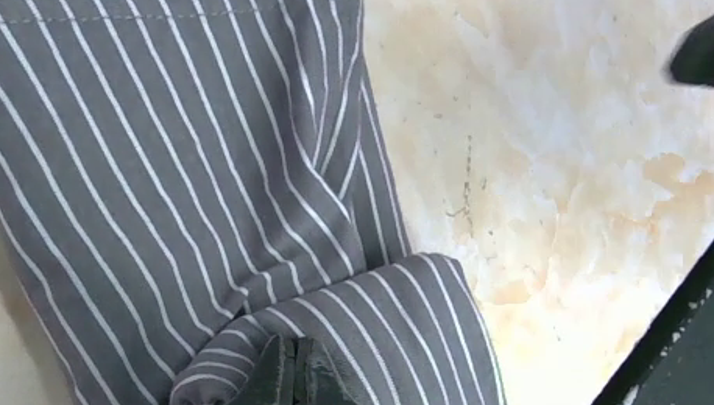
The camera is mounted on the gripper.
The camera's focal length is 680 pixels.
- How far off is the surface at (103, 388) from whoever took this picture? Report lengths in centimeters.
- 13.4cm.
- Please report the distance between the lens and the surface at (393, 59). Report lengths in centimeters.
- 20.5cm.
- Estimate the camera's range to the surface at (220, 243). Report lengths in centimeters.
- 15.3cm.
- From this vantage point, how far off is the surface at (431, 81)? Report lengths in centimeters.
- 21.4cm.
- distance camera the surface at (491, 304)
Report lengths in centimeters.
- 22.0cm.
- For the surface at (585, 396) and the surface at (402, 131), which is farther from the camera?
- The surface at (585, 396).
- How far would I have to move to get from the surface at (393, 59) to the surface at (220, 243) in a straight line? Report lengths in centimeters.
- 8.4cm.
